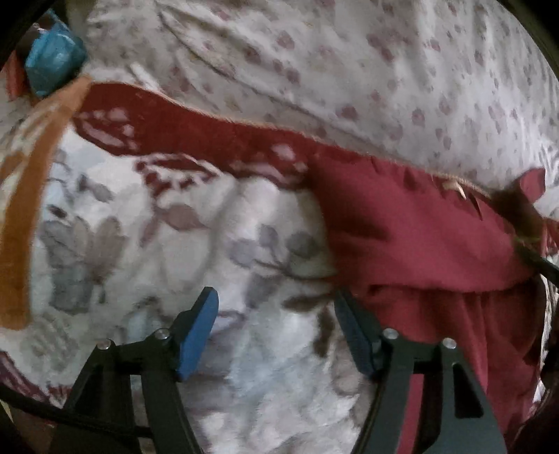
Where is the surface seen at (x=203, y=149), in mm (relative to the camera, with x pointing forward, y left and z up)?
(261, 98, 114)

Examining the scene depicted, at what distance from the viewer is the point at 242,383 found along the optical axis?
0.381 ft

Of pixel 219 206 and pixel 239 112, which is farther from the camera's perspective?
pixel 239 112

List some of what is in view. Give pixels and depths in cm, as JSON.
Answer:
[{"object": "white quilt", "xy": [196, 251], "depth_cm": 17.3}]

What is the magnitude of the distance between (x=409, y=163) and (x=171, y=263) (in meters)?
0.356

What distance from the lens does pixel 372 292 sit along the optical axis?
13.4 cm

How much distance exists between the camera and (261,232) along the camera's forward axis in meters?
0.179

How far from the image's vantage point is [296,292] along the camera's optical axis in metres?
0.155

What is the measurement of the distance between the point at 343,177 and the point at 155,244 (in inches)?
7.37

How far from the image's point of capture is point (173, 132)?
0.836 ft

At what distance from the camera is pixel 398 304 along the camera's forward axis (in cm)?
12.8

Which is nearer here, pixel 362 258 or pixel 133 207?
pixel 362 258

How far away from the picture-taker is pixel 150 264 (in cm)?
17.0

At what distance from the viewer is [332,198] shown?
0.580 ft

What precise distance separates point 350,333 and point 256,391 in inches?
3.12

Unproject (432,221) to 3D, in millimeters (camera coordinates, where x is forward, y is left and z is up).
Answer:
(162, -145, 12)

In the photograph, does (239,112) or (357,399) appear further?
(239,112)

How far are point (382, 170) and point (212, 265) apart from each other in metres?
0.215
